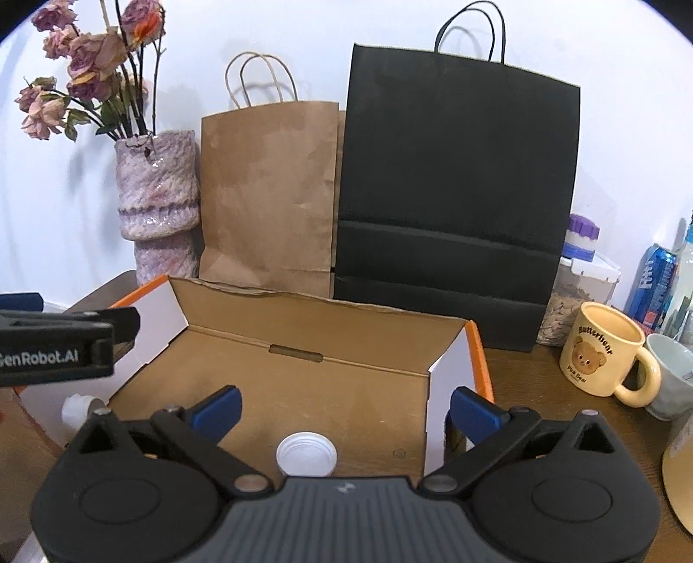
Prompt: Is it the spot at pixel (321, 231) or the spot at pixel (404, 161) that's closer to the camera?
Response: spot at pixel (404, 161)

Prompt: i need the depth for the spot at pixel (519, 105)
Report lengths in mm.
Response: 241

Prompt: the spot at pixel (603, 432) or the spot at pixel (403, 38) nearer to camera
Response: spot at pixel (603, 432)

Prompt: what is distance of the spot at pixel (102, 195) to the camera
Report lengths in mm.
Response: 490

